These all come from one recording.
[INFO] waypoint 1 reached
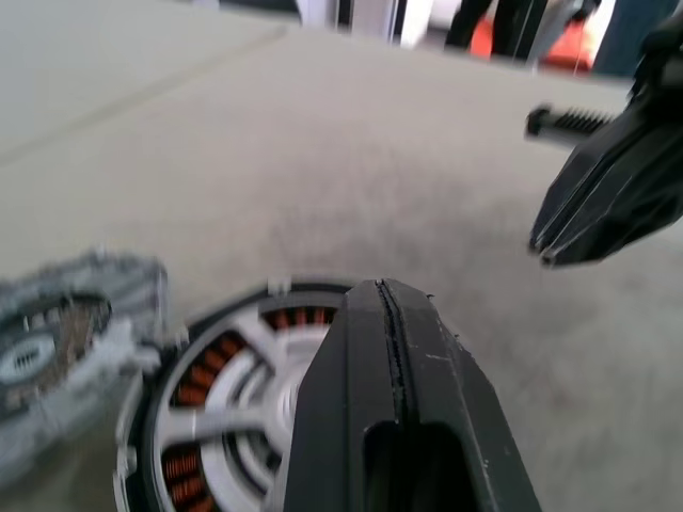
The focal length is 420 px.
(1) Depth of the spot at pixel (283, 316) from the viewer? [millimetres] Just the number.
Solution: 139
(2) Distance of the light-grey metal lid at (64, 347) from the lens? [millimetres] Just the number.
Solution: 129
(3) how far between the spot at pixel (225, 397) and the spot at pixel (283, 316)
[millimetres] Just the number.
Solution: 32
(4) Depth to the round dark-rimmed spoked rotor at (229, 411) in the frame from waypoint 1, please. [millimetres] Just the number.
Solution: 116
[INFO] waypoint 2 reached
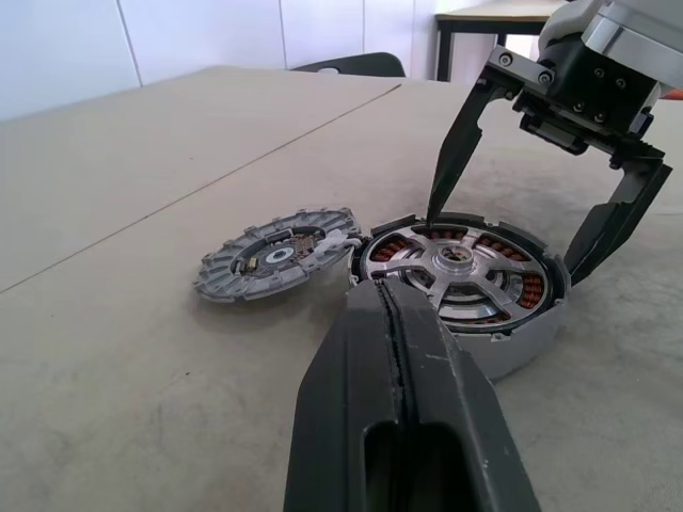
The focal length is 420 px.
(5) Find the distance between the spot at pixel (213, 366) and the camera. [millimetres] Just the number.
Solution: 181
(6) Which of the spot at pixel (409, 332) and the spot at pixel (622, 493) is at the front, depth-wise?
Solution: spot at pixel (409, 332)
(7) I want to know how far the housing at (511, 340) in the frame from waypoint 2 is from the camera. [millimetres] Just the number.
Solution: 153
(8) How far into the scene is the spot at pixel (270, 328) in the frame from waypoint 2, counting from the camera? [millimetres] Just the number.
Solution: 199
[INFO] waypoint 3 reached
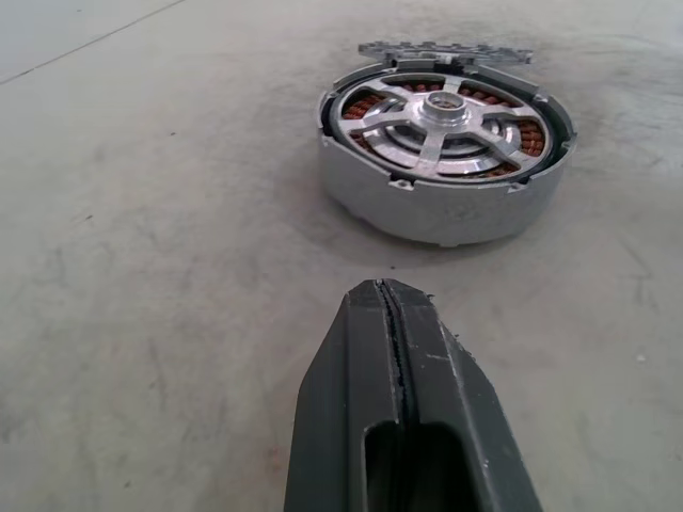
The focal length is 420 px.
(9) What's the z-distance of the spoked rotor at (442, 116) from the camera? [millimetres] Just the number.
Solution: 146
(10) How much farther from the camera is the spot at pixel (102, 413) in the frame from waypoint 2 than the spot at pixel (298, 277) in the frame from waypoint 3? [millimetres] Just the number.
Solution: 31
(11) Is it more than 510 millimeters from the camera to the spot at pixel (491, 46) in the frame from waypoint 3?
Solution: No.
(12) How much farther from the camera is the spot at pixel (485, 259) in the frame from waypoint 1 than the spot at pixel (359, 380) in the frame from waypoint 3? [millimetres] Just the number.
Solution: 153
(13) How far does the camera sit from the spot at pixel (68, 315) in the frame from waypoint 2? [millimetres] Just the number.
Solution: 217
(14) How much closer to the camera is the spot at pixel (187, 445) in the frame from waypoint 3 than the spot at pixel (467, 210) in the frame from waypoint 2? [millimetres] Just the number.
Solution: 190
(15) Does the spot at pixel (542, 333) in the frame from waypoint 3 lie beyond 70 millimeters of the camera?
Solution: Yes.
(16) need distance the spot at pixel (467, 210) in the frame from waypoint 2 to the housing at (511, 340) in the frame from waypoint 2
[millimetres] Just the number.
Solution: 150
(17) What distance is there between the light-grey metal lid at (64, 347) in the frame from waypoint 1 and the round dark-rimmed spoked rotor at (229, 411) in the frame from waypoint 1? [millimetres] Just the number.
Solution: 59
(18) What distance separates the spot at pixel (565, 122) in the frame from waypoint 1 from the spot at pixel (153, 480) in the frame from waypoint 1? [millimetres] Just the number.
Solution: 198
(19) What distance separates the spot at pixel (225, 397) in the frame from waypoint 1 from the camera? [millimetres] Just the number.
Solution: 119
